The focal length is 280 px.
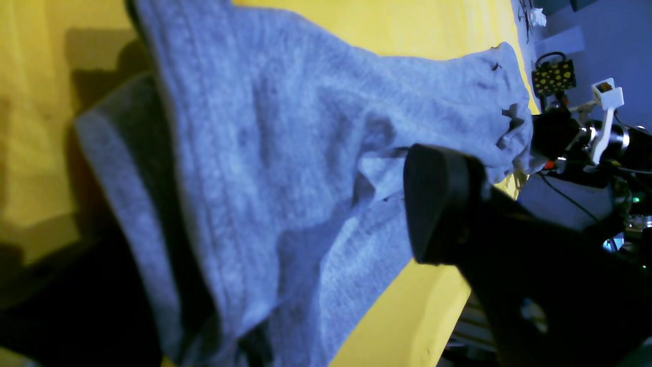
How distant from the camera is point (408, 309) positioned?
0.182 meters

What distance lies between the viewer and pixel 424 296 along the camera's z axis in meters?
0.200

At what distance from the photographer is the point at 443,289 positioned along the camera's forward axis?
224 millimetres

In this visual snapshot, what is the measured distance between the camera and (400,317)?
174 mm

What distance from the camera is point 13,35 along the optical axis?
62 mm

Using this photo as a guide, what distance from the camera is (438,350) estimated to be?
21.1cm

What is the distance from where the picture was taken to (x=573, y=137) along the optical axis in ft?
1.328

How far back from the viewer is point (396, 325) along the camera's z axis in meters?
0.172

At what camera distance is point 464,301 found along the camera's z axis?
24.9cm
